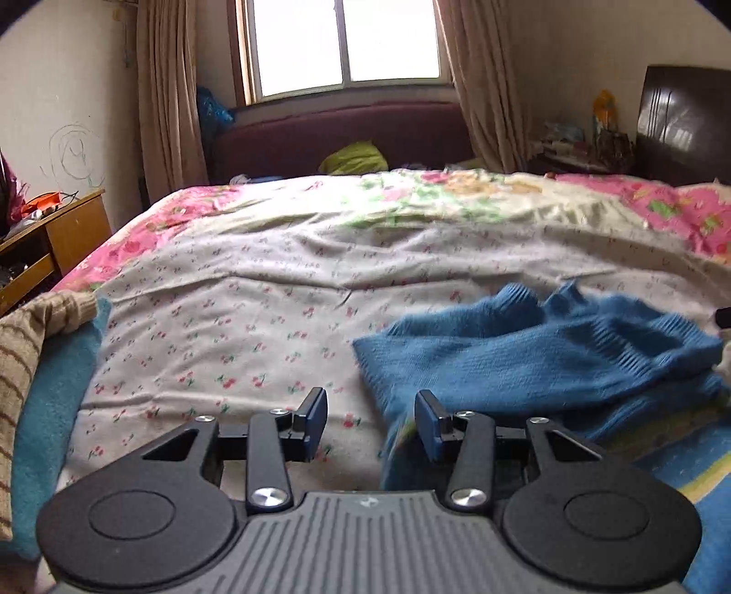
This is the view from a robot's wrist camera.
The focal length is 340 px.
**depth of the green cloth at (354, 158)
(A) 106 inches (B) 69 inches**
B

**What is the depth separation between the blue knit sweater at (526, 361) and the cherry-print bedspread at (256, 315), the farther of the two?
(A) 9 inches (B) 5 inches**
B

**Which of the surface at (636, 396) and the surface at (343, 119) is the camera farther from?
(A) the surface at (636, 396) (B) the surface at (343, 119)**
B

**How far is the surface at (469, 208) from me, looking through this camera?
(A) 39 inches (B) 24 inches**
B

**i need the depth for the surface at (195, 326)
(A) 22 inches (B) 13 inches**
B

